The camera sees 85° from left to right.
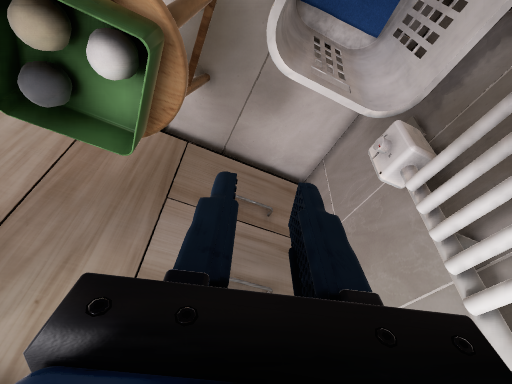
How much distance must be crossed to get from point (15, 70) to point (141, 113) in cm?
20.7

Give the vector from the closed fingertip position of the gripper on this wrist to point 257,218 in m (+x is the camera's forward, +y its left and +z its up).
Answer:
(0.718, 0.000, -0.079)

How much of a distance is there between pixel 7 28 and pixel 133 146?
0.714ft

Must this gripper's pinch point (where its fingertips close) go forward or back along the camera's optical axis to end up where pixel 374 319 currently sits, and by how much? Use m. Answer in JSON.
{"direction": "back", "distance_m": 0.089}

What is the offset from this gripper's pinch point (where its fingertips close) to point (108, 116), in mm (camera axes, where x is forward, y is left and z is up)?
(334, 264, 137)

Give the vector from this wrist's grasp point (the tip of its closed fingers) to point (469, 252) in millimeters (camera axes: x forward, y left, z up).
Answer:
(209, -275, -75)

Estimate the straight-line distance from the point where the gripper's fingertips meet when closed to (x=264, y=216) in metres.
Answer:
0.74

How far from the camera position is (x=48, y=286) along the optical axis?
0.52 metres

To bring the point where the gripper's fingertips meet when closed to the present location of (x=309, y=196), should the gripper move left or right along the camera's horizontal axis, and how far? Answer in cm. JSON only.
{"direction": "right", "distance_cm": 2.1}

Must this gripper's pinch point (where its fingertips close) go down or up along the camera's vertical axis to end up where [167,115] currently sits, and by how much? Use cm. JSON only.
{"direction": "up", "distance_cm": 13.8}

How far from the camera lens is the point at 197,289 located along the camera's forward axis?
0.06m

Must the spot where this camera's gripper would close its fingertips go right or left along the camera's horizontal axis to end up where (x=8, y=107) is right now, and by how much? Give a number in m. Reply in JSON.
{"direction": "left", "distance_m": 0.382}

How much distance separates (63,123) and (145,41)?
0.730 ft

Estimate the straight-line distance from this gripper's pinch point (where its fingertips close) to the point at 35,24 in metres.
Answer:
0.39

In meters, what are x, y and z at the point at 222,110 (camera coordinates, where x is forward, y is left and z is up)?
(0.964, 0.116, 0.283)

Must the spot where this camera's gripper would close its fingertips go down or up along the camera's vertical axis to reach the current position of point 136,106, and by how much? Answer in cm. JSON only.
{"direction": "up", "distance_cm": 15.0}

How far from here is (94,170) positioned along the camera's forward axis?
0.73 meters

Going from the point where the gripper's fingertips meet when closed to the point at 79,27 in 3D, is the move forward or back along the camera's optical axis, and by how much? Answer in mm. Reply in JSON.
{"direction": "forward", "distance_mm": 237}

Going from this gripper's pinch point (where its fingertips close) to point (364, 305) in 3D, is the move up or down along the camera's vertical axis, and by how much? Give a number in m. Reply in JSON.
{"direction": "down", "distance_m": 0.023}

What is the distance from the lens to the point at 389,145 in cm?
57.4
